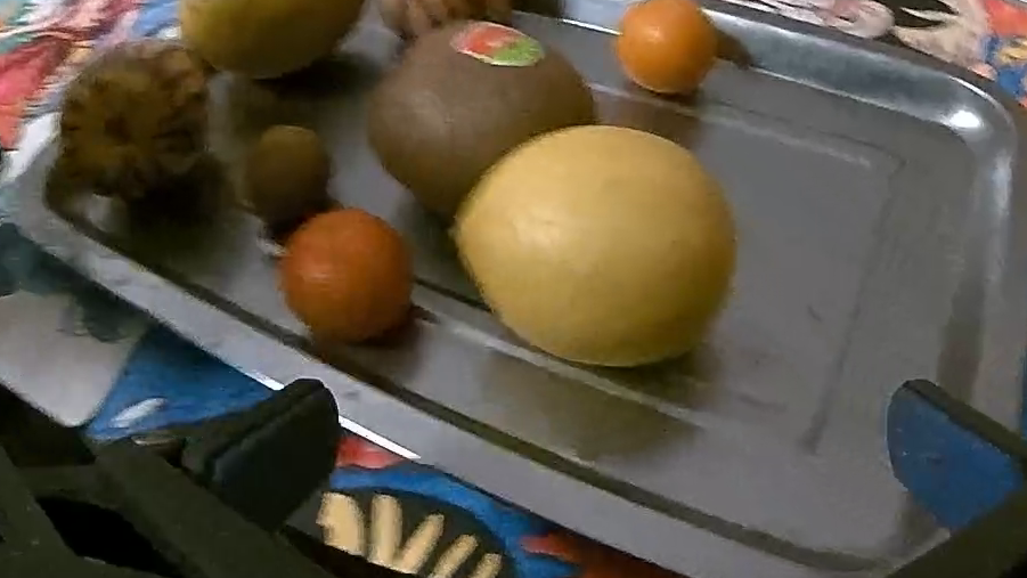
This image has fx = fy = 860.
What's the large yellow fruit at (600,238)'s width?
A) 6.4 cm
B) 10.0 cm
A
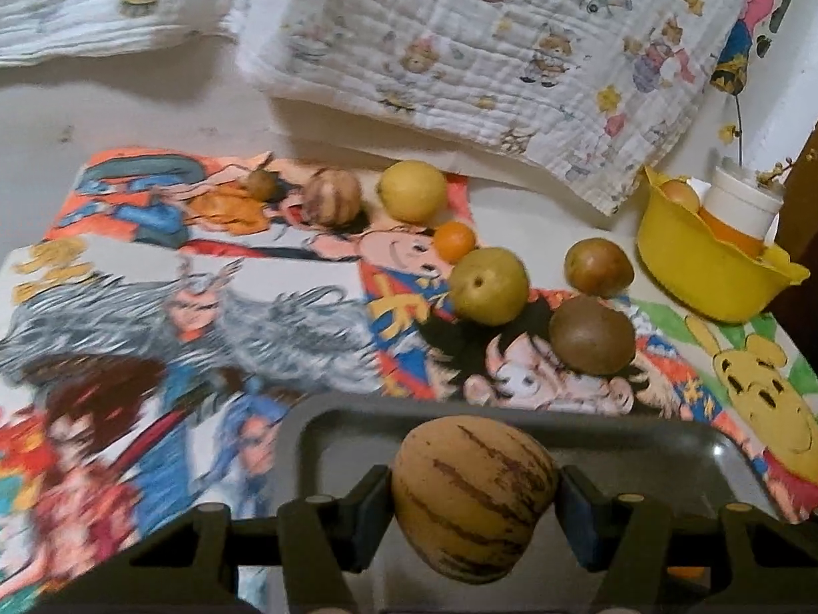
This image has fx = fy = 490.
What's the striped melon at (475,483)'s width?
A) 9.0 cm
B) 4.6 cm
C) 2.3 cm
B
